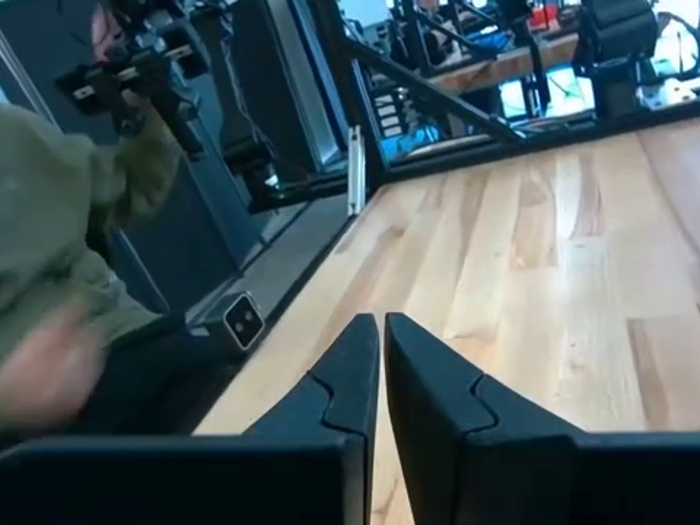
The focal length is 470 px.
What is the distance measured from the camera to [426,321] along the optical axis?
41.3 cm

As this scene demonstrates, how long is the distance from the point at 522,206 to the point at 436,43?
158.3 centimetres

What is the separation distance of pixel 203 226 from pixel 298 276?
198.9 cm

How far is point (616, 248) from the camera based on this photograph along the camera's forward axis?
0.413 metres

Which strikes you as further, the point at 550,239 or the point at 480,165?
the point at 480,165

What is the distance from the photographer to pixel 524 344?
34.6 centimetres

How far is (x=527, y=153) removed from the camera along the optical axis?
70.0 cm

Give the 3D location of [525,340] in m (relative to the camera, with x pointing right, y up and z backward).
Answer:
(0.129, -0.057, -0.349)

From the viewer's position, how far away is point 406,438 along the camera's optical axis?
88 mm

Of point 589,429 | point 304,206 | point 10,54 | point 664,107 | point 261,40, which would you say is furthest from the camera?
point 261,40

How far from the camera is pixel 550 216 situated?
504 mm

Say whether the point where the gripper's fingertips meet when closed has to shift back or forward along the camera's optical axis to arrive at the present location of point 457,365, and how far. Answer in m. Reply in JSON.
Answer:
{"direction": "back", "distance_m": 0.030}

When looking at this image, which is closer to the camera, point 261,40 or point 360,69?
point 360,69

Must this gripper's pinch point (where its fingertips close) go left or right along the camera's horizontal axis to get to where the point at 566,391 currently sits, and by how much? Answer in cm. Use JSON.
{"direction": "right", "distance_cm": 12.6}

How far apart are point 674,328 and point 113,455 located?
0.361 metres

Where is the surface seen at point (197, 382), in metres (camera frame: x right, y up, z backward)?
(-0.148, -0.116, -0.457)

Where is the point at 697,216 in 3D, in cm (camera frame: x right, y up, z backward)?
(30.3, 4.0, -41.2)

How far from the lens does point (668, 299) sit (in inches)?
13.21

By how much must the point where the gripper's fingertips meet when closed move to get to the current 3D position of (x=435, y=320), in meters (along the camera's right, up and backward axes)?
(0.064, -0.032, -0.301)

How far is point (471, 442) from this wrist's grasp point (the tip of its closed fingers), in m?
0.051

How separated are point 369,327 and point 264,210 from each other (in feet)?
2.803

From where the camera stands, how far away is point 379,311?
0.453 metres

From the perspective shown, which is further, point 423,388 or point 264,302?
point 264,302

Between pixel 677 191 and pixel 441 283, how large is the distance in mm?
248

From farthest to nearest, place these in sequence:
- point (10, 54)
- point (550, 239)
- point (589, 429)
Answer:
point (10, 54)
point (550, 239)
point (589, 429)

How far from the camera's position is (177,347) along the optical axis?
1.624ft

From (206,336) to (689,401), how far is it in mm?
383
